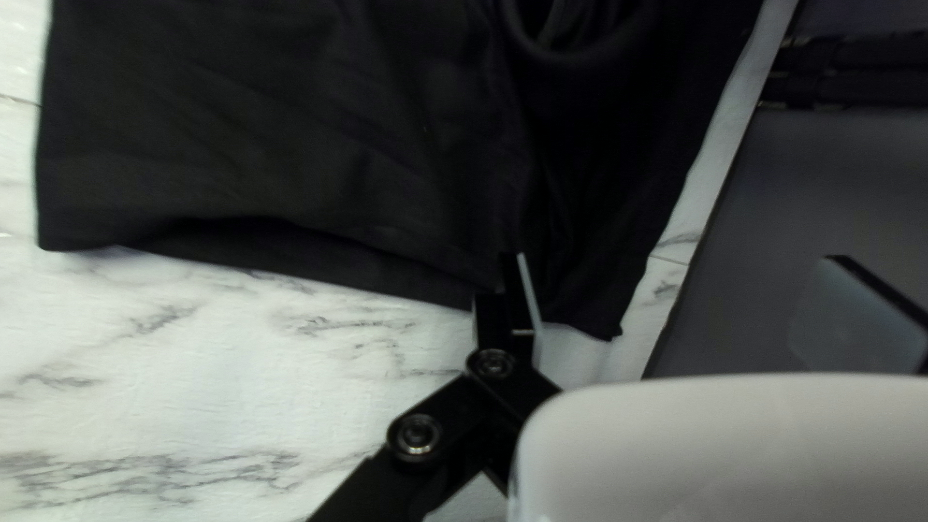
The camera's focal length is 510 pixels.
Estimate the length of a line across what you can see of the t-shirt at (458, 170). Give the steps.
Physical span: about 36.6 cm
Edge pixels: (36, 170), (687, 170)
Span in the image = 687 - 36 = 651 px
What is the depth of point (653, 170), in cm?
34.4
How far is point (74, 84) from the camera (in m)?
0.21
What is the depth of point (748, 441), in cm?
7.0
